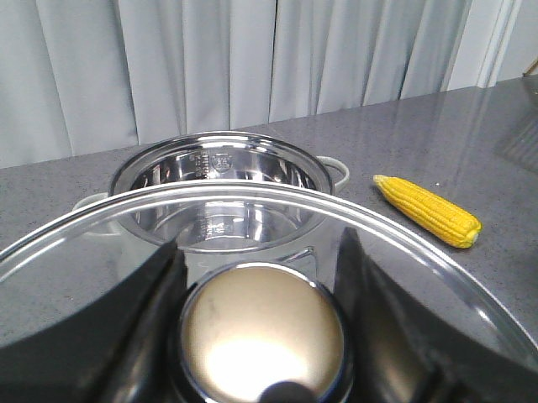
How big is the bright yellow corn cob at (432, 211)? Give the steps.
Physical span ≈ 18.4 cm
Edges: (374, 175), (475, 238)
Span in pixels = √((475 − 374)² + (238 − 175)²) = 119 px
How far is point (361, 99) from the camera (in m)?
1.017
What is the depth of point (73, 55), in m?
0.653
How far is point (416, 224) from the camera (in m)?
0.609
